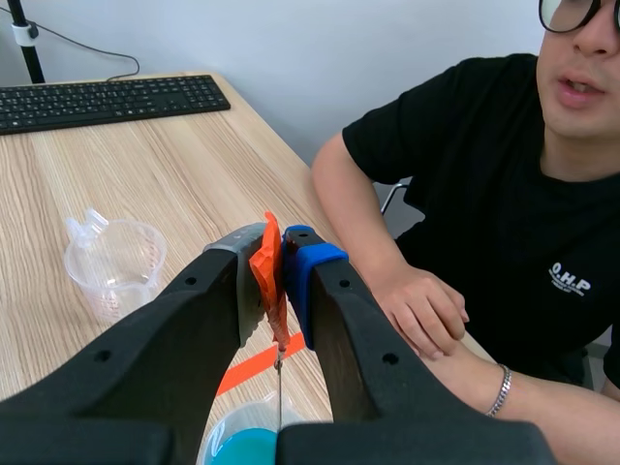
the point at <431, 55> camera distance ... 79.6 centimetres
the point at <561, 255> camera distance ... 50.1 centimetres
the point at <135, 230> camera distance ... 41.8 centimetres
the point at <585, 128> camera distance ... 38.2 centimetres
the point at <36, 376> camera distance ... 36.8 centimetres
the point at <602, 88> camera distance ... 34.6 centimetres
